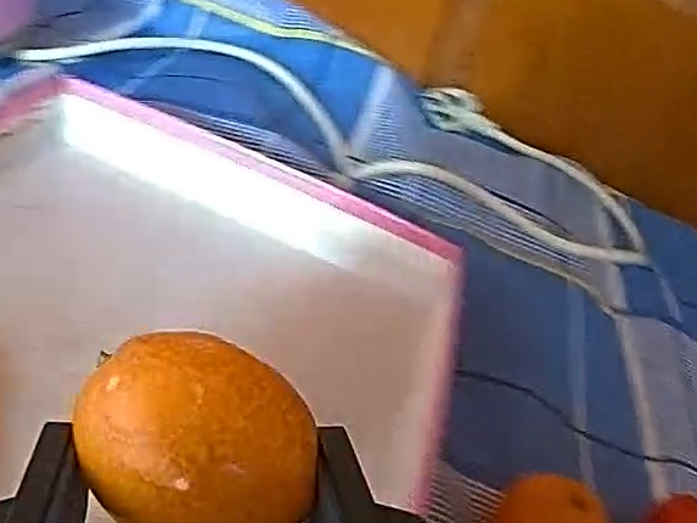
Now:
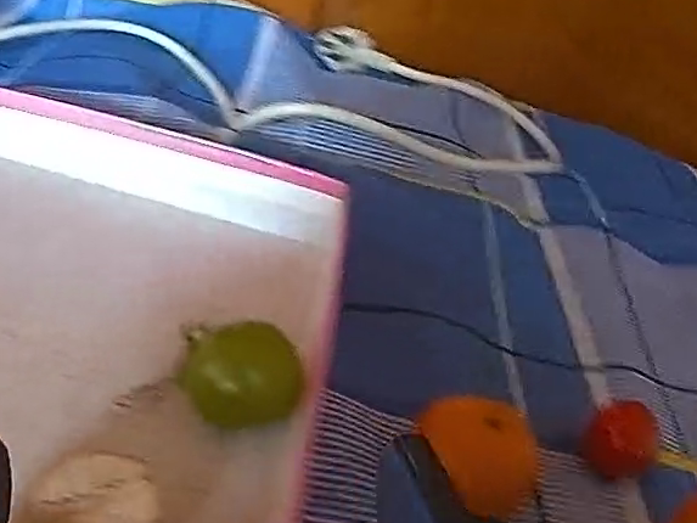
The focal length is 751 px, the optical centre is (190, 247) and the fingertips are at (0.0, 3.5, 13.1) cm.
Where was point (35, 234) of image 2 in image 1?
[157, 254]
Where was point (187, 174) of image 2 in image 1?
[308, 216]
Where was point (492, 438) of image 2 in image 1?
[576, 518]
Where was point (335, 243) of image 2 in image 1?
[443, 306]
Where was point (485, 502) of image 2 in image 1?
out of view
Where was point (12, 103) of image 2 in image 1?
[144, 118]
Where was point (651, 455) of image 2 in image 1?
out of view
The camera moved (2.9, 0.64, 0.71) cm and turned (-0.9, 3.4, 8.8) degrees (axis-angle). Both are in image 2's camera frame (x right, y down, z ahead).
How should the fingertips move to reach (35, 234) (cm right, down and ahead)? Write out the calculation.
Same point in image 1: (157, 254)
Lens distortion: small
With the camera's turn undone = (157, 254) rotated by (0.9, -3.4, -8.8) degrees = (113, 251)
Parallax in x = 113 − 35 = 78 px
Pixels from centre = 113 − 190 = -77 px
Depth = (focal length × move right − pixels from centre × move ahead) / parallax = (751 × 2.9 − (-77) × 0.71) / 78 = (2177.9 − (-54.67)) / 78 = 2232.57 / 78 = 28.6 cm
Right of the camera = (x − centre x) × depth / focal length = (35 − 190) × 28.6 / 751 = -5.9 cm
Down from the camera = (y − centre y) × depth / focal length = (234 − 247) × 28.6 / 751 = -0.5 cm
From the fingertips = (right, down, depth) − fingertips = (-5.9, -0.5, 28.6) − (0.0, 3.5, 13.1) = (-5.9, -4.0, 15.5) cm
Would closing now pinch that exact spot? no
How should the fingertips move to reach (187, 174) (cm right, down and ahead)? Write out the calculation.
Same point in image 1: (308, 216)
Lens distortion: small
With the camera's turn undone = (308, 216) rotated by (0.9, -3.4, -8.8) degrees = (256, 190)
Parallax in x = 256 − 187 = 69 px
Pixels from centre = 256 − 190 = 66 px
Depth = (focal length × move right − pixels from centre × move ahead) / parallax = (751 × 2.9 − 66 × 0.71) / 69 = (2177.9 − 46.86) / 69 = 2131.04 / 69 = 30.9 cm
Right of the camera = (x − centre x) × depth / focal length = (187 − 190) × 30.9 / 751 = -0.1 cm
Down from the camera = (y − centre y) × depth / focal length = (174 − 247) × 30.9 / 751 = -3.0 cm
From the fingertips = (right, down, depth) − fingertips = (-0.1, -3.0, 30.9) − (0.0, 3.5, 13.1) = (-0.1, -6.5, 17.8) cm
Would closing now pinch that exact spot? no
